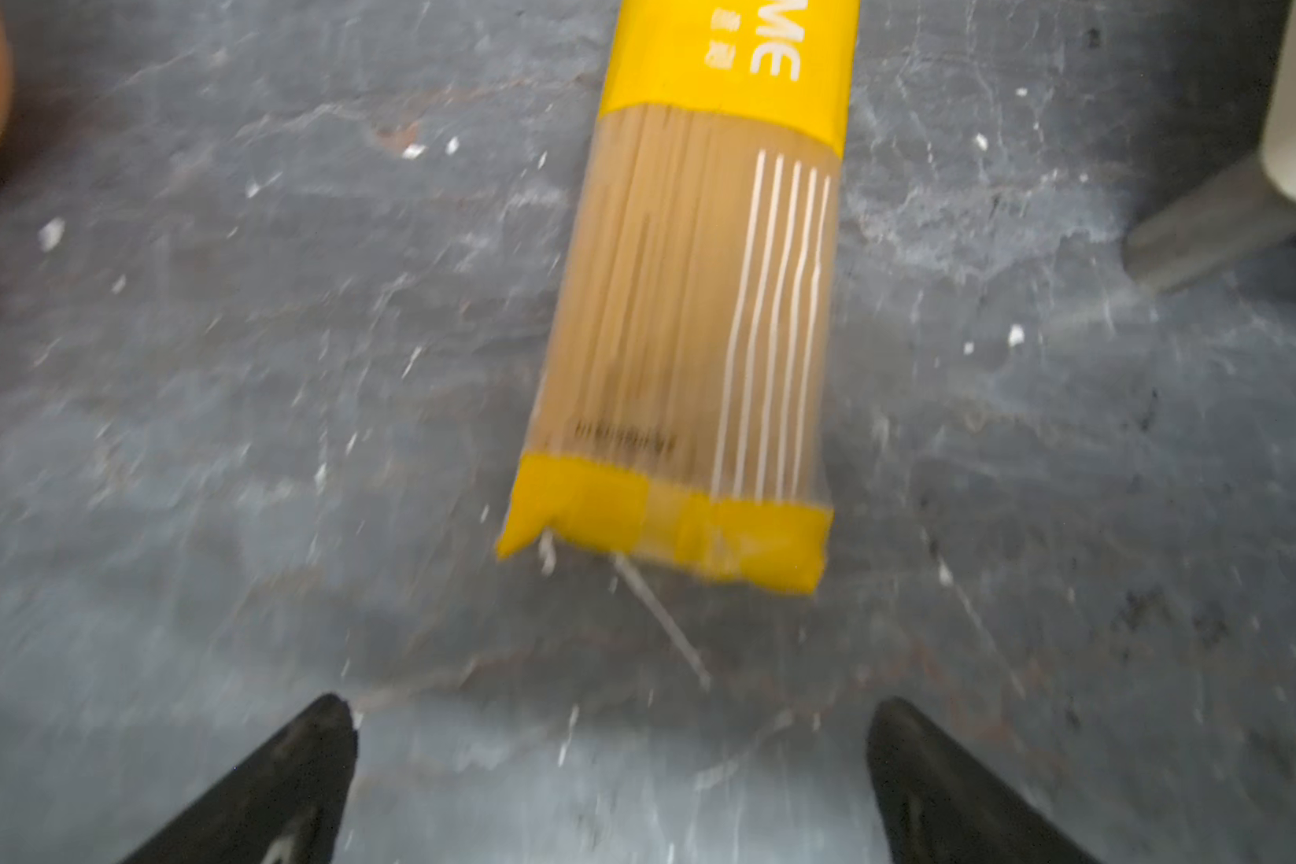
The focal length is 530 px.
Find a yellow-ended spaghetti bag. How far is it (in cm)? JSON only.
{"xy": [671, 459], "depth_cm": 13.5}
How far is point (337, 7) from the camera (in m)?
0.208
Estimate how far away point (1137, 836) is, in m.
0.141
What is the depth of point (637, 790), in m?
0.145
